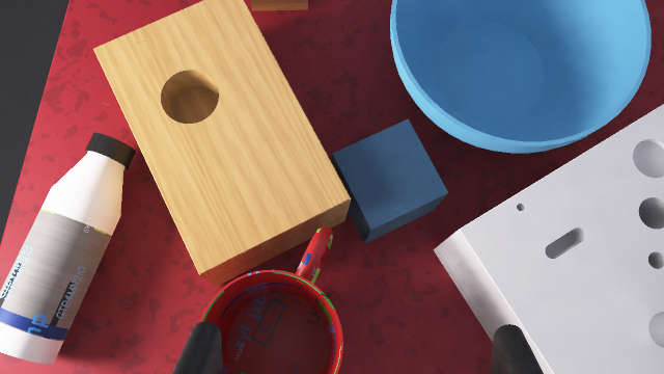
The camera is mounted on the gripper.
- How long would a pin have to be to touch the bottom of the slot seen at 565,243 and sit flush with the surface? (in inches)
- 0.6 in
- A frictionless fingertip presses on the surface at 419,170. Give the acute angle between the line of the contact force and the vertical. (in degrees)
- 0 deg
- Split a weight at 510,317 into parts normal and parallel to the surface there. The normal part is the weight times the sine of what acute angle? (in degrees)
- 1 deg
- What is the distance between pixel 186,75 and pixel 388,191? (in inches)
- 5.9 in
